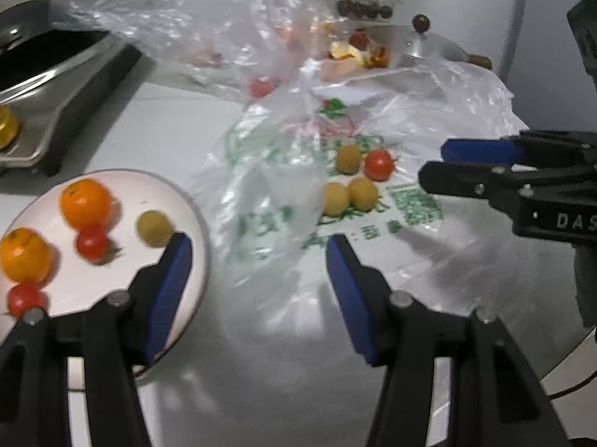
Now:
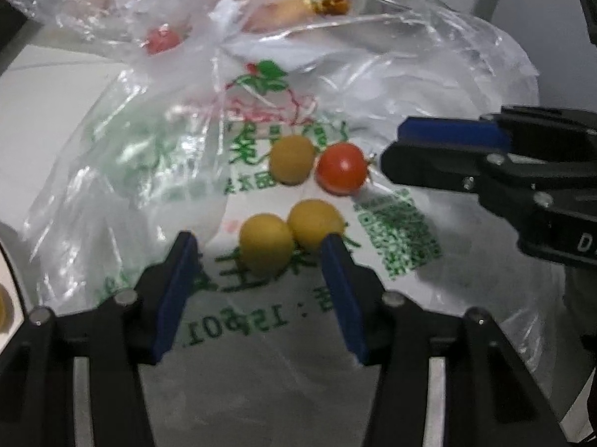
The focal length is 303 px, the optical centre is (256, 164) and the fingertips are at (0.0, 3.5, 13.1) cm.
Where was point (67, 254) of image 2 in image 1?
[224, 200]
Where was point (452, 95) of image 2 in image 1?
[452, 117]
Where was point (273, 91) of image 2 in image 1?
[338, 117]
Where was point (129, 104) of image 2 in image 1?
[260, 124]
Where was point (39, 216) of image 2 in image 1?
[200, 182]
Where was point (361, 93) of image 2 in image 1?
[391, 118]
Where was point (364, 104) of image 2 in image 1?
[393, 126]
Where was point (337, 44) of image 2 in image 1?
[378, 87]
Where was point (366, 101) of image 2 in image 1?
[395, 124]
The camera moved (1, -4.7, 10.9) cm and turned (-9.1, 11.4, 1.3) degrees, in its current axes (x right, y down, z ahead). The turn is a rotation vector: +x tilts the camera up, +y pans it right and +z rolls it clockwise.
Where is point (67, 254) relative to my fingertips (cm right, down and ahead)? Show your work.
In image 1: (224, 200)
Lens distortion: too large to triangulate
Depth ≈ 11.5 cm
Right of the camera ≈ -8.7 cm
Down from the camera ≈ 4.1 cm
Offset = (right, down, depth) − fingertips = (-8.7, 4.1, 11.5) − (0.0, 3.5, 13.1) = (-8.7, 0.6, -1.6) cm
Between the fingers? no
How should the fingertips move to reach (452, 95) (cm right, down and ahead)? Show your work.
In image 1: (452, 117)
Lens distortion: too large to triangulate
Depth ≈ 15.9 cm
Right of the camera ≈ 12.4 cm
Down from the camera ≈ -4.4 cm
Offset = (right, down, depth) − fingertips = (12.4, -4.4, 15.9) − (0.0, 3.5, 13.1) = (12.4, -7.9, 2.8) cm
Between the fingers? no
